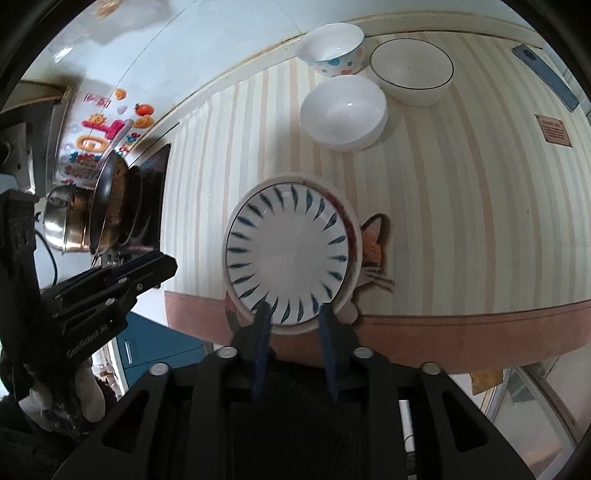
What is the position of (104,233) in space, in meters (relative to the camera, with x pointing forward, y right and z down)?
(0.414, -0.461, -0.042)

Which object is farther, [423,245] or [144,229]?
[144,229]

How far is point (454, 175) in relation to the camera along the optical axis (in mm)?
223

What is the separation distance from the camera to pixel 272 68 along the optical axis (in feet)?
1.19

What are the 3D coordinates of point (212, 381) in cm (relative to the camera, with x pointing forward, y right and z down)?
(6.1, -2.6, 4.1)

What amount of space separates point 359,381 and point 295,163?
0.32m

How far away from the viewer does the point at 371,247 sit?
274 mm

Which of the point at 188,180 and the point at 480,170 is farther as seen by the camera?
the point at 188,180

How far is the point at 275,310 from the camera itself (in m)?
0.30

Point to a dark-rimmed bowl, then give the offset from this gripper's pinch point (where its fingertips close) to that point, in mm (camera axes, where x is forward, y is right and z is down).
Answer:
(412,72), offset (108, 183, -315)

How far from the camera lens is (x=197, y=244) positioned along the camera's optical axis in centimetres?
43.4

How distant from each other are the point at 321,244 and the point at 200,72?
1.532 ft

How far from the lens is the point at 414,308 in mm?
245

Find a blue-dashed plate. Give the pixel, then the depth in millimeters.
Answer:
(288, 251), 313 millimeters

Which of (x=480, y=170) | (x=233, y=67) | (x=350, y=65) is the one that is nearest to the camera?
(x=480, y=170)

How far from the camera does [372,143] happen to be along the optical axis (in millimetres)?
255

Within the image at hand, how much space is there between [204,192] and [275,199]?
0.21 m

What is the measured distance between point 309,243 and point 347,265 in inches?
2.59

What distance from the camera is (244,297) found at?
314mm
